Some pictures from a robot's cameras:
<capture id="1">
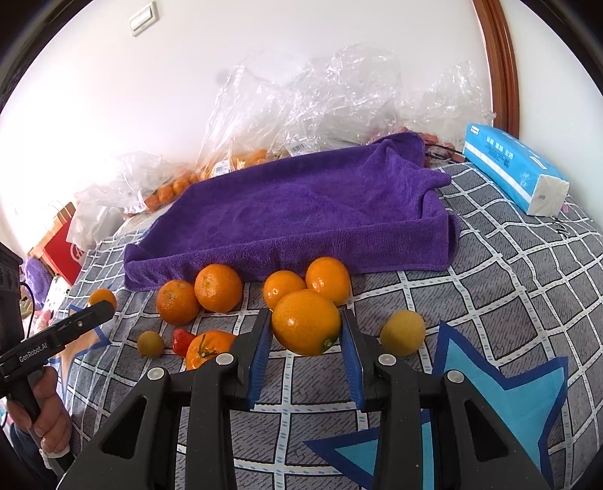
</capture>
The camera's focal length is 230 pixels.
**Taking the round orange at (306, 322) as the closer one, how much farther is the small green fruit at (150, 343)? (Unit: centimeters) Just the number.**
4.7

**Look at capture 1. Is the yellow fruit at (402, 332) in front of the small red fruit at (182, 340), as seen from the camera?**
Yes

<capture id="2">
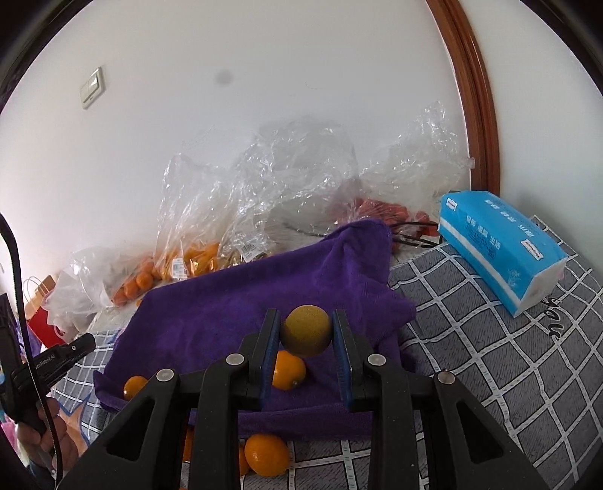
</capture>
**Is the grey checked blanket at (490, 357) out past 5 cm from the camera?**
Yes

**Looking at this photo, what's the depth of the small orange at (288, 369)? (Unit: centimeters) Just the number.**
16.5

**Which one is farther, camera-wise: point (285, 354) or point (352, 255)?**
point (352, 255)

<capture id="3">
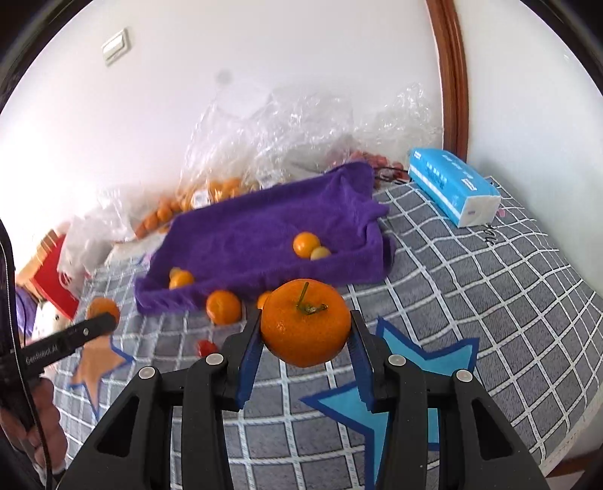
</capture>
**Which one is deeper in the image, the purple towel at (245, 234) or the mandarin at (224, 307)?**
purple towel

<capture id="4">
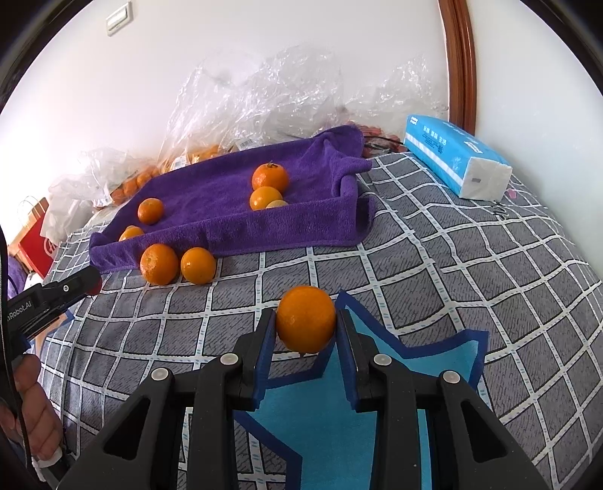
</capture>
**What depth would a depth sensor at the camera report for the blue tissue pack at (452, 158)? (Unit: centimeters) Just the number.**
20.8

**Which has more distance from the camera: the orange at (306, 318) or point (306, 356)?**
point (306, 356)

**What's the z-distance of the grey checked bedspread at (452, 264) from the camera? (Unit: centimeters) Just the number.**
15.5

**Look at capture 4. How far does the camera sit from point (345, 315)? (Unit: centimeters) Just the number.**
10.6

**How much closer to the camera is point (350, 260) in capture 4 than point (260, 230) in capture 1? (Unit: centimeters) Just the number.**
7.0

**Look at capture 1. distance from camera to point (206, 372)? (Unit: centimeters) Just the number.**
6.8

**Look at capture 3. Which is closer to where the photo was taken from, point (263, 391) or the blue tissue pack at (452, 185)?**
point (263, 391)

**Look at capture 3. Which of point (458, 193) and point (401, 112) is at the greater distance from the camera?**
point (401, 112)

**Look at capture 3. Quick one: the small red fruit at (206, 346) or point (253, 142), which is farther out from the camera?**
point (253, 142)

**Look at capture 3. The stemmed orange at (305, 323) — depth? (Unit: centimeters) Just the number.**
9.6

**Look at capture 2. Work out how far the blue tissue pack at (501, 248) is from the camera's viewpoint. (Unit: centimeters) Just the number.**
15.4

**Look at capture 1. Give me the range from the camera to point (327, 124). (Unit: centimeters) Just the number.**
31.8

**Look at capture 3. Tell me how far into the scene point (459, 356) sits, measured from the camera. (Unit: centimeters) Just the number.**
16.1

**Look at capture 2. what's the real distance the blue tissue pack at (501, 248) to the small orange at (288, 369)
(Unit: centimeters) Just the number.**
21.2

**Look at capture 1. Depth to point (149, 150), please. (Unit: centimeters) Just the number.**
47.0

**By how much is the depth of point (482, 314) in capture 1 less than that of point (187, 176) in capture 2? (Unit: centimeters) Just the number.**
21.0

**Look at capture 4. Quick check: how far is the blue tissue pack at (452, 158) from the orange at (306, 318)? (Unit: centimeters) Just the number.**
24.0

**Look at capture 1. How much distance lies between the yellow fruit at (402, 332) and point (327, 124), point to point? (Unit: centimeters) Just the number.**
32.0

